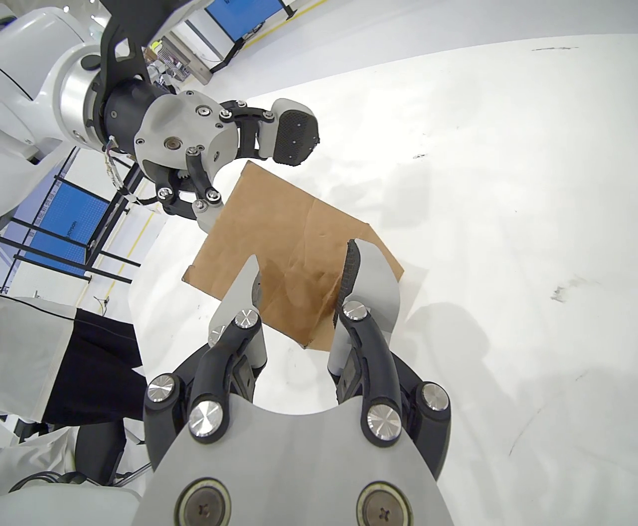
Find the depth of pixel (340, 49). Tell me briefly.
Pixel (340, 49) lies at roughly 64.9 in from the camera.

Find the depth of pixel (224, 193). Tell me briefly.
Pixel (224, 193) lies at roughly 18.5 in from the camera.

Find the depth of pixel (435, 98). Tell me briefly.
Pixel (435, 98) lies at roughly 9.4 in from the camera.

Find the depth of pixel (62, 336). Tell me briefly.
Pixel (62, 336) lies at roughly 24.0 in from the camera.

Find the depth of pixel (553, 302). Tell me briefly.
Pixel (553, 302) lies at roughly 5.1 in from the camera.

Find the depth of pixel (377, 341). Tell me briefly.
Pixel (377, 341) lies at roughly 3.0 in from the camera.

